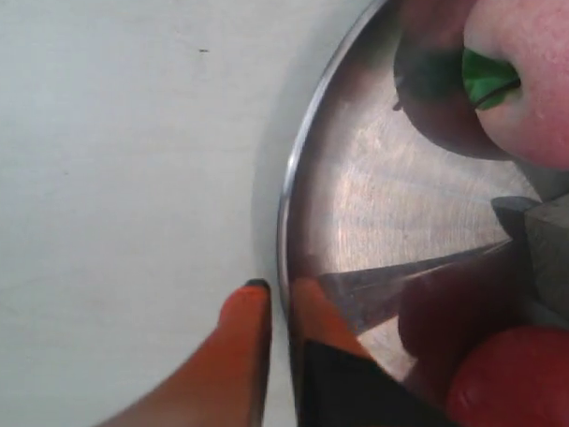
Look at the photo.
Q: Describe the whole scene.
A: A shiny round metal plate sits on a pale surface, partly cut off by the right side of the picture. On it are a pinkish-red apple with a green patch around its stem, another rounded red object and a grey block. Blurry orange and dark gripper fingers reach in from the bottom edge.
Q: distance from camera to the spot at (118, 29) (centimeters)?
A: Roughly 16.4 centimeters from the viewpoint.
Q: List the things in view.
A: Metal plate, two red fruit-like objects, grey block, gripper fingers, pale tabletop
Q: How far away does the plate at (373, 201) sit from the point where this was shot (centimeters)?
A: 17.5 centimeters, roughly.
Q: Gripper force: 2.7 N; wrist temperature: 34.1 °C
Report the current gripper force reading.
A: 2.7 N
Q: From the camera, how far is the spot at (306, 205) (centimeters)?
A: The spot at (306, 205) sits about 17.0 centimeters away.
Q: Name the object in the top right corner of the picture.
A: A pinkish-red apple, possibly artificial
